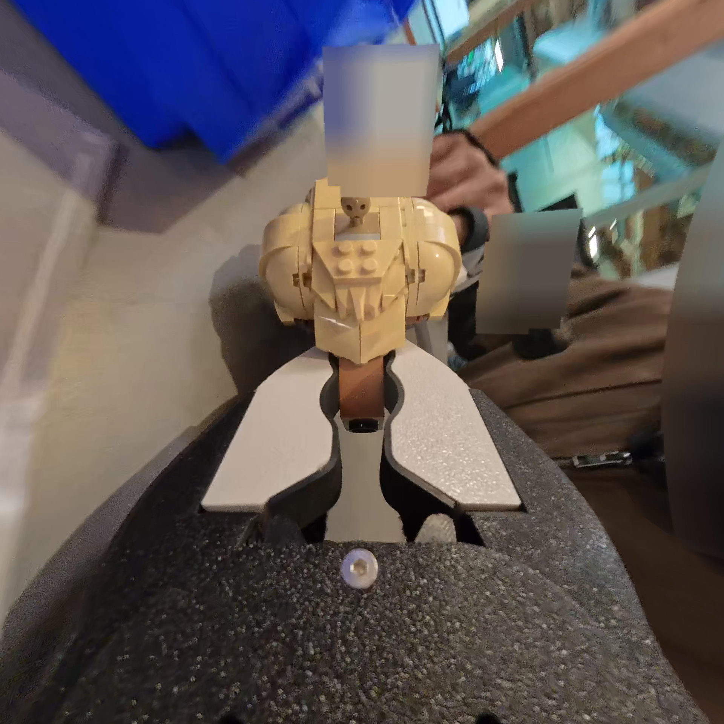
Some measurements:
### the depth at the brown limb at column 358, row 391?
Approximately 11.3 cm.

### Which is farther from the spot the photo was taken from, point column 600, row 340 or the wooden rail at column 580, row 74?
The wooden rail at column 580, row 74.

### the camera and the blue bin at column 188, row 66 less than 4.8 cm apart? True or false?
False.

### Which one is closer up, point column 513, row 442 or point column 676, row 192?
Point column 513, row 442.

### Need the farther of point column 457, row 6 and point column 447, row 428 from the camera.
Point column 457, row 6.

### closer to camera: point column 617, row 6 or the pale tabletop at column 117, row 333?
The pale tabletop at column 117, row 333.

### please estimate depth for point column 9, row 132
Approximately 8.3 cm.

